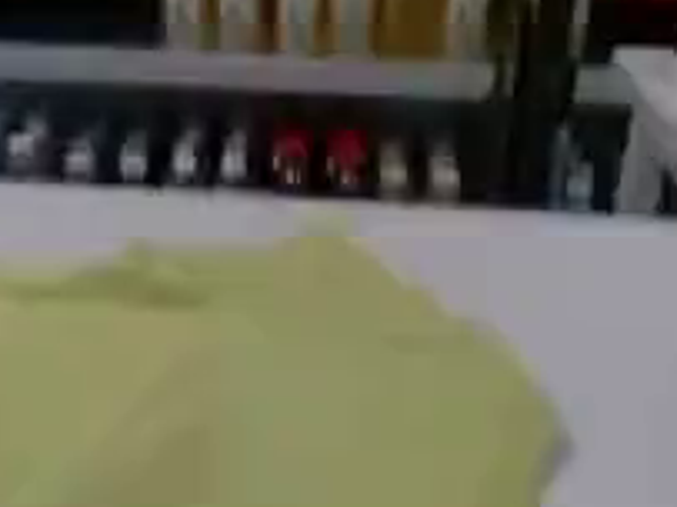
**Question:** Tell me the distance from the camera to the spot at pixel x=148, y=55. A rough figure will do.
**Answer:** From the lens, the spot at pixel x=148, y=55 is about 5 feet away.

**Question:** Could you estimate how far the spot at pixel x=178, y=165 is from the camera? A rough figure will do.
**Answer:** The camera sees the spot at pixel x=178, y=165 at a depth of 5 feet.

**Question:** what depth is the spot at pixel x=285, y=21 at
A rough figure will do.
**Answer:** The camera sees the spot at pixel x=285, y=21 at a depth of 5 feet.

